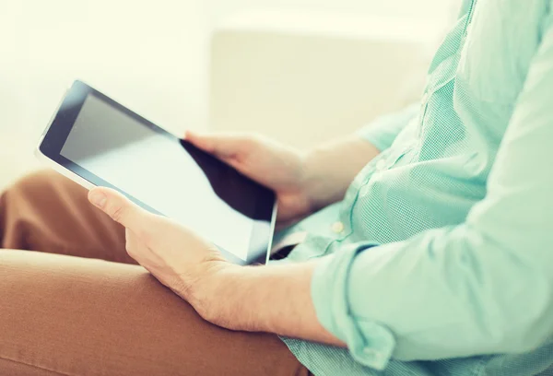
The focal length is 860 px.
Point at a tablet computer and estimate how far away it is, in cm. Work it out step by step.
Location: (159, 173)
Opposite edges: (54, 116), (272, 234)
Apparent size = sqrt((272 - 54)^2 + (234 - 116)^2) = 248 px
Real size ≈ 21.6 cm
Distance from the camera = focal length * real size / apparent size = 860 * 21.6 / 248 = 74.9 cm
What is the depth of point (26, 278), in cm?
65.2
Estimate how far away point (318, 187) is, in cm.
87.9
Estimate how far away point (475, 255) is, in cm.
56.0
